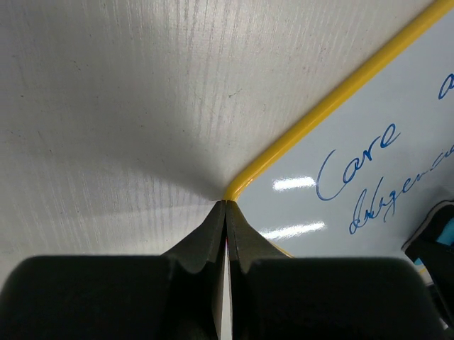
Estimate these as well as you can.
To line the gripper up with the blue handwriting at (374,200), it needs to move 0.118 m to the right.
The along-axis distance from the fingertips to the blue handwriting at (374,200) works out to 0.035 m.
